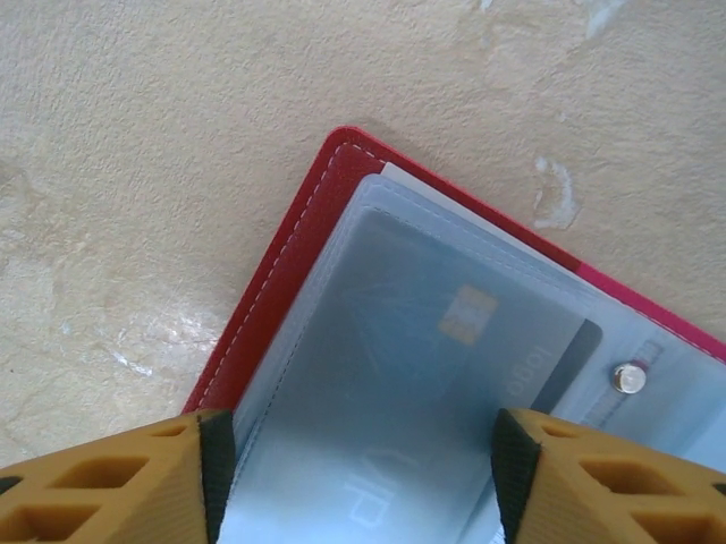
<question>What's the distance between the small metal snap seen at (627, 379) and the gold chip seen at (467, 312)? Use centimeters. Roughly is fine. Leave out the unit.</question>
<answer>4</answer>
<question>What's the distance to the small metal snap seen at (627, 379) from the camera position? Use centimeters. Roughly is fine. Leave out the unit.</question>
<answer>9</answer>
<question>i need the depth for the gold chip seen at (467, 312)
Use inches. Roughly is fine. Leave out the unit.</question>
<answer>4</answer>
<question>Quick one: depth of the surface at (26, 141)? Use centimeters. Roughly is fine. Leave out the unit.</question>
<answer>10</answer>
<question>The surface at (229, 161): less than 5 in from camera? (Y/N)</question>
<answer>Y.</answer>
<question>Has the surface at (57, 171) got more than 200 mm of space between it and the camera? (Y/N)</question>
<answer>N.</answer>
